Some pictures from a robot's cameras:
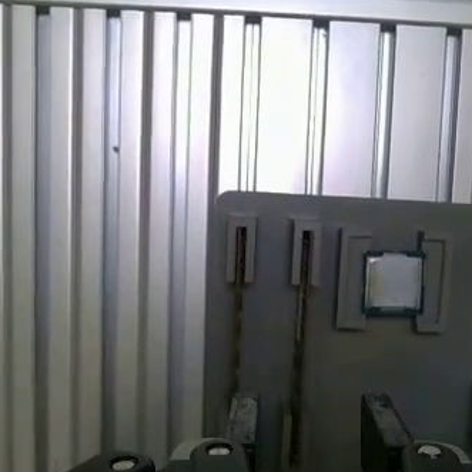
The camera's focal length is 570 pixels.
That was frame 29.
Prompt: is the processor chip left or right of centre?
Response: right

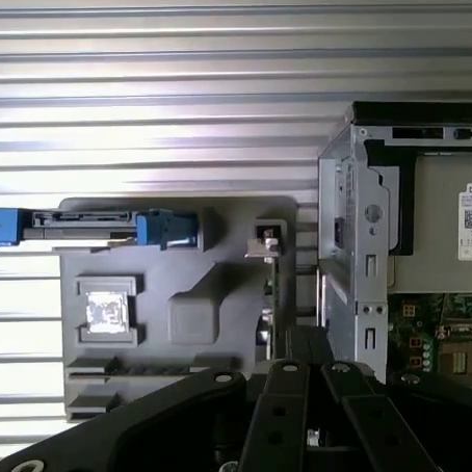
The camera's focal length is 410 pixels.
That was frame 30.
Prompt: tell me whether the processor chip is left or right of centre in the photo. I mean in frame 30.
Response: left

